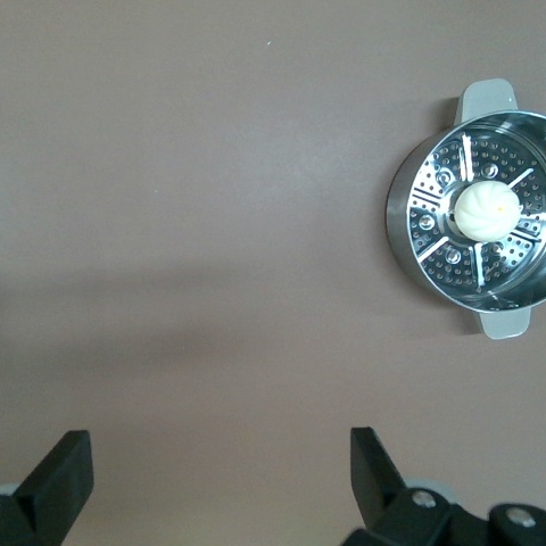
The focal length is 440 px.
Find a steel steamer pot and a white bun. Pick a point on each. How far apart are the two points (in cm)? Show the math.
Steel steamer pot: pixel (402, 222), depth ~ 53.5 cm
White bun: pixel (486, 211), depth ~ 54.6 cm
Difference in the image plane ~ 11.1 cm
Depth difference = 54.6 - 53.5 = 1.1 cm
Total distance = sqrt(difference in the image plane**2 + depth difference**2) = sqrt(11.1**2 + 1.1**2) = 11.2 cm
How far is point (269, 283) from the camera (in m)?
0.59
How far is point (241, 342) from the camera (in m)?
0.60
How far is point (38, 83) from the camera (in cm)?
55.4
